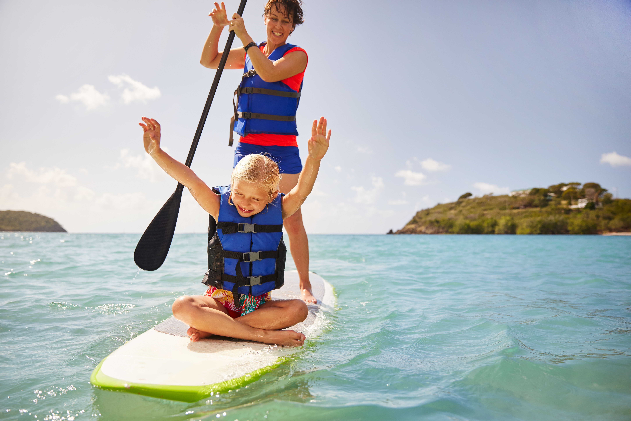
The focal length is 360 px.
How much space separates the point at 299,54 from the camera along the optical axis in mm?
3021

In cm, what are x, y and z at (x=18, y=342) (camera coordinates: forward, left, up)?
(239, 200, -89)

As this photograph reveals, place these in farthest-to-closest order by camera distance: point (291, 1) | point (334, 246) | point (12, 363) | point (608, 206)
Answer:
point (608, 206) > point (334, 246) > point (291, 1) > point (12, 363)

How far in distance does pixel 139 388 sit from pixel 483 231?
49272mm

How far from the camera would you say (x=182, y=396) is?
59.7 inches

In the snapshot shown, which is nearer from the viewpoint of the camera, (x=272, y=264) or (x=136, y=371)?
(x=136, y=371)

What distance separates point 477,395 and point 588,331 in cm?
167

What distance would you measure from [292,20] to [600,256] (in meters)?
10.5

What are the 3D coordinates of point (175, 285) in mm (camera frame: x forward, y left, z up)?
(4559, 1804, -964)

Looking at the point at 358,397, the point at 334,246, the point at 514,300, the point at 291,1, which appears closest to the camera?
the point at 358,397

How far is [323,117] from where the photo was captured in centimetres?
208

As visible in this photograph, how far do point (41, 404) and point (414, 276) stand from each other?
16.5 feet

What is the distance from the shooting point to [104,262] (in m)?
7.48

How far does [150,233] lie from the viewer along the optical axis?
279cm

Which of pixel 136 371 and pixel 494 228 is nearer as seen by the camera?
pixel 136 371

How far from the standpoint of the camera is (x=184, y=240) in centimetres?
2217

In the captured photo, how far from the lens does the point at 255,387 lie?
1.65m

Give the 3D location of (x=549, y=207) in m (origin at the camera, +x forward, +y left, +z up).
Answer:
(44.50, -29.32, 0.36)

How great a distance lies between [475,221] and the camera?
155ft

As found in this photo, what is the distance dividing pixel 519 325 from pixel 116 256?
9.29 metres

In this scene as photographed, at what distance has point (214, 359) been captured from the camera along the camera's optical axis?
1.84m

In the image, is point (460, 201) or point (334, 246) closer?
point (334, 246)

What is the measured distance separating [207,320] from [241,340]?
26 centimetres
